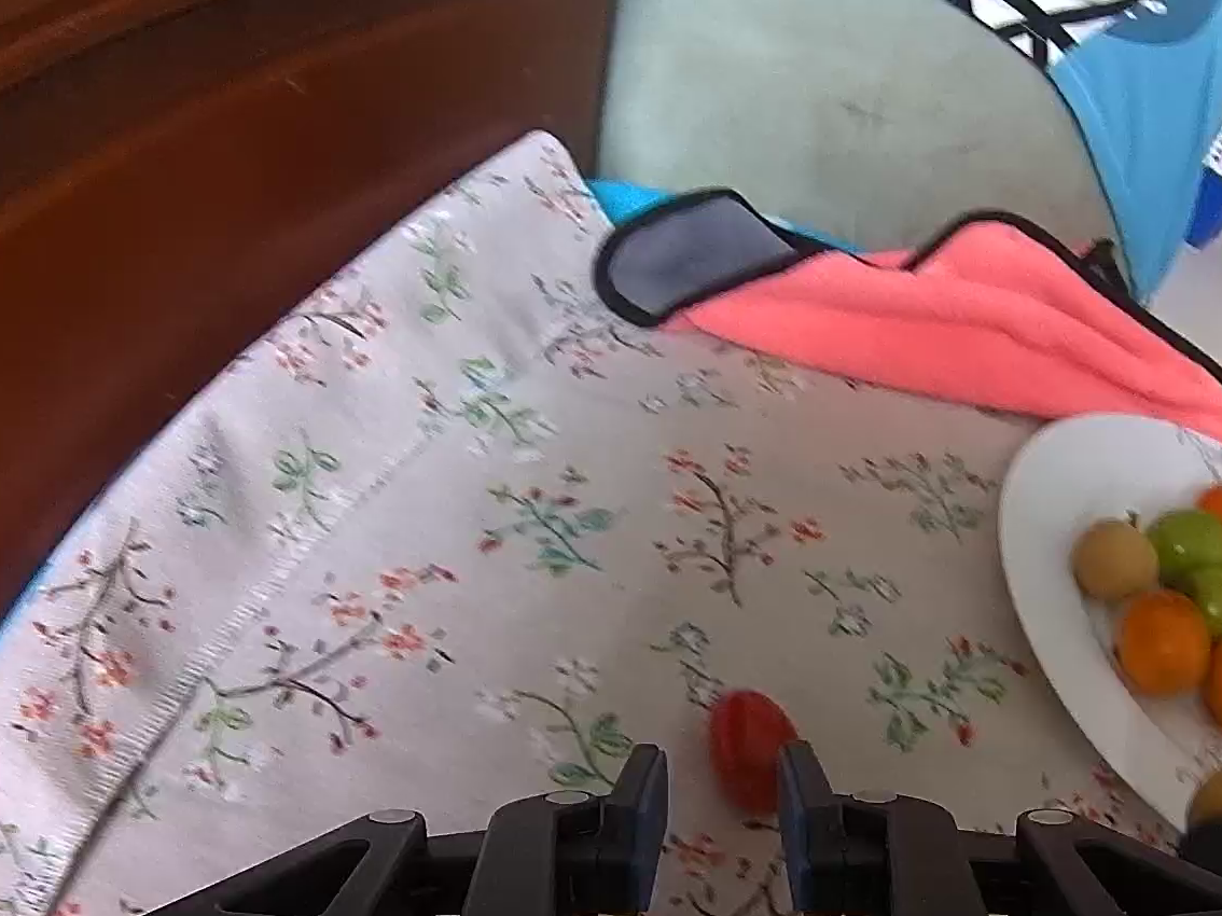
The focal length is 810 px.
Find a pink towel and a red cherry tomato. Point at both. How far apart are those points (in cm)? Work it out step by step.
Pink towel: pixel (994, 322), depth ≈ 30.1 cm
Red cherry tomato: pixel (748, 726), depth ≈ 18.5 cm
Gap across the image ≈ 17.0 cm
Depth gap = 30.1 - 18.5 = 11.6 cm
Distance = √(gap across the image² + depth gap²) = √(17.0² + 11.6²) = 20.6 cm
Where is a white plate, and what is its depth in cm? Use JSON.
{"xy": [1078, 473], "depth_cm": 27.5}
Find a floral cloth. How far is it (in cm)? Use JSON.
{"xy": [472, 537], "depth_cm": 22.2}
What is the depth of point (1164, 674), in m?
0.208
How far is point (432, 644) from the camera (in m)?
0.197
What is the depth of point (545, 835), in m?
0.091
